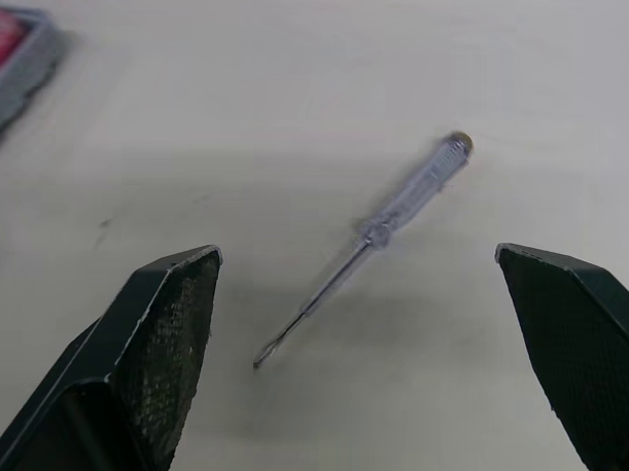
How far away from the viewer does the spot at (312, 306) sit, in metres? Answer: 0.156 m
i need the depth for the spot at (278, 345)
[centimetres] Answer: 14.6 cm
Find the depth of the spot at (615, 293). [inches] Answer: 2.6 in
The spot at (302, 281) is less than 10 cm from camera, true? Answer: No
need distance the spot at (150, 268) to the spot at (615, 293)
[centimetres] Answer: 8.0 cm
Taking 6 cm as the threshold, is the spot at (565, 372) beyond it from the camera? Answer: Yes
